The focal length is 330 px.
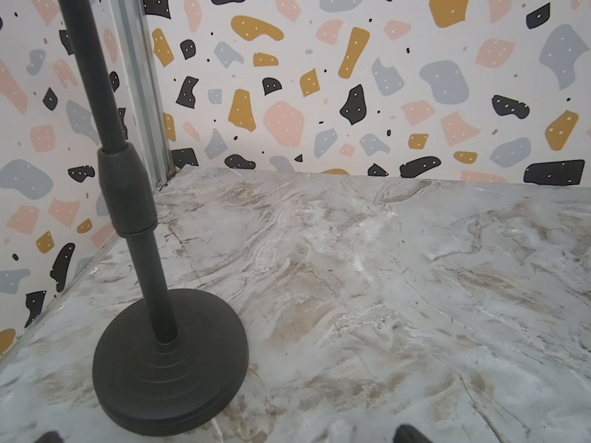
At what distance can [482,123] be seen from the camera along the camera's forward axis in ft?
1.557

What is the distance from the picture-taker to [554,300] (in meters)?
0.306

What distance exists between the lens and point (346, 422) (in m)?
0.205

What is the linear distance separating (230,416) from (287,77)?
39.7 cm

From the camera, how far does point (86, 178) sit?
15.04 inches

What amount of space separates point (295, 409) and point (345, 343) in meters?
0.065

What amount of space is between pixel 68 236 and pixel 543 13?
0.557 m

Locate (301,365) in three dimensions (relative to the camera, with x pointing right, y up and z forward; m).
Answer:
(0.003, -0.098, 0.235)

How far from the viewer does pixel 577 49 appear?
0.434 m

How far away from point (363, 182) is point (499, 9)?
202 millimetres

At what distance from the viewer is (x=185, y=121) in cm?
50.7

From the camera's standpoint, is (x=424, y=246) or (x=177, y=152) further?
(x=177, y=152)

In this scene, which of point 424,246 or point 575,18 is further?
point 575,18

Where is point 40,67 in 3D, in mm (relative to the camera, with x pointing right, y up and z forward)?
(-264, 150, 314)

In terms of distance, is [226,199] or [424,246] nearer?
[424,246]

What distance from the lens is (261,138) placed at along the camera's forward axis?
0.508 metres

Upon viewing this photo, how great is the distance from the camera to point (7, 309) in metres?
0.272

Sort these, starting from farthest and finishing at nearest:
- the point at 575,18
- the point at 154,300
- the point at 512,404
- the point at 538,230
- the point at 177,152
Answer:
the point at 177,152 > the point at 575,18 > the point at 538,230 > the point at 512,404 > the point at 154,300

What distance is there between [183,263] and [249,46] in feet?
0.944

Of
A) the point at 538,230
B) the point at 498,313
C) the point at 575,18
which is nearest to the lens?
the point at 498,313

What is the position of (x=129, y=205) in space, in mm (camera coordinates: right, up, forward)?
(-86, 8, 160)

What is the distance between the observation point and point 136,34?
439 mm

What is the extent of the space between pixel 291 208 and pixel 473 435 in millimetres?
269
